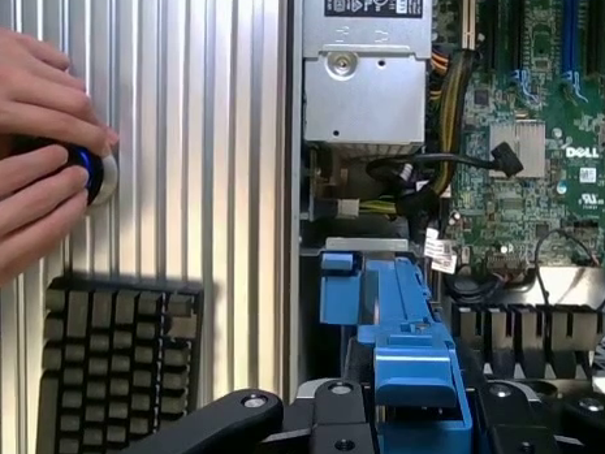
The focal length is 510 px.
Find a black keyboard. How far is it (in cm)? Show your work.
Location: (122, 345)
Opposite edges: (40, 385), (194, 395)
Span in pixels = sqrt((194 - 40)**2 + (395 - 385)**2) = 154 px
Real span ~ 12.3 cm
Depth = focal length * real span / span in pixels = 510 * 12.3 / 154 = 40.7 cm
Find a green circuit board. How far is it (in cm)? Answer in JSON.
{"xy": [579, 193], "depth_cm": 41.6}
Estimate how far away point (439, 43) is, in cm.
40.4
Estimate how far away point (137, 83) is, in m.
0.43
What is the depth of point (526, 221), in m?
0.42
